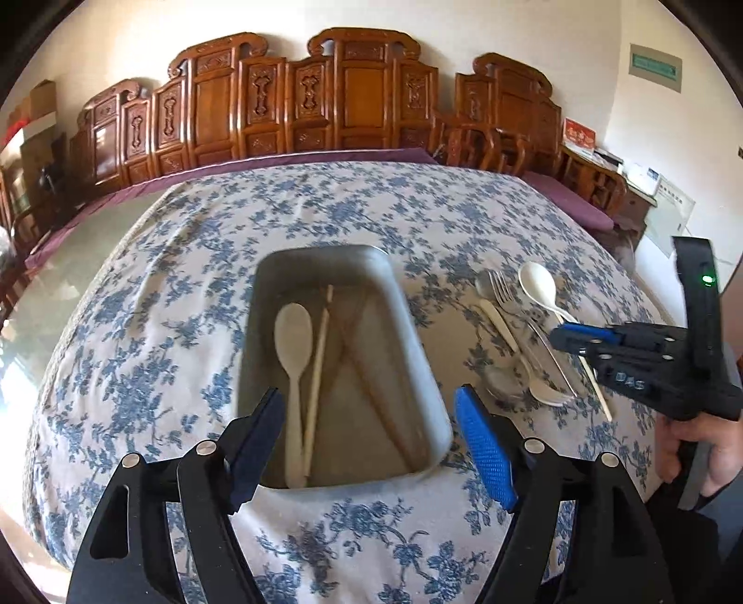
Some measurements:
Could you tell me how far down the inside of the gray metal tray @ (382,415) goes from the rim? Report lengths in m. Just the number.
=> 0.049
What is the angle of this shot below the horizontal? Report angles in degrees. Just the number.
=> 44
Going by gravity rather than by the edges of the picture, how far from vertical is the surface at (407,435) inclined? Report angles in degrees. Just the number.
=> 88
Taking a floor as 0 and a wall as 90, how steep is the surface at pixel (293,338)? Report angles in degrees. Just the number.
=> 20
